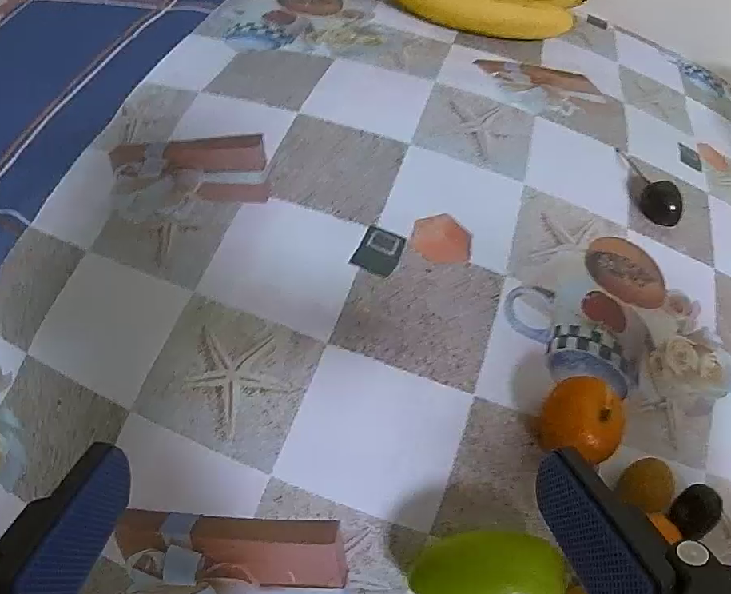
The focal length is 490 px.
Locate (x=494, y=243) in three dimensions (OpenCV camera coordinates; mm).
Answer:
(64, -26, 238)

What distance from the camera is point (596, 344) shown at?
0.22 m

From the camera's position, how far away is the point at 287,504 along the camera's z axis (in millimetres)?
177

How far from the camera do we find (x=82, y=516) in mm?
76

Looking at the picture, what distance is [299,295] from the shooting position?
0.715 ft

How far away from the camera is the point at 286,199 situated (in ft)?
0.79

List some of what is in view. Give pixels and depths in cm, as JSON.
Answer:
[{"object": "lone dark fruit", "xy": [662, 202], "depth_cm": 24.2}, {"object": "green fruit", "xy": [489, 576], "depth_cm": 14.1}, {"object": "brown fruit", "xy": [645, 481], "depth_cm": 17.1}]

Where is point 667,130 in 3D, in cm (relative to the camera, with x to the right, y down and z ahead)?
(22.3, -12.1, 29.6)

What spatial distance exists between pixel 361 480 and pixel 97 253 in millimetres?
168

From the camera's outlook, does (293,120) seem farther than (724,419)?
Yes

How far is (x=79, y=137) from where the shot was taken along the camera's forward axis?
0.26 m

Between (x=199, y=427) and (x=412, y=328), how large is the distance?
100mm

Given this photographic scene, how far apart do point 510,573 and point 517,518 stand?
40mm

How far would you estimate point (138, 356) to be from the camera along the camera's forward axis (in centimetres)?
19.9

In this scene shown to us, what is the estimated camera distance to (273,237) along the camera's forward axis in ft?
0.76

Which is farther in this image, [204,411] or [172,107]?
[172,107]

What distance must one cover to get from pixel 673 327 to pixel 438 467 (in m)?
0.15

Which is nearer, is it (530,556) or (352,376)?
(530,556)
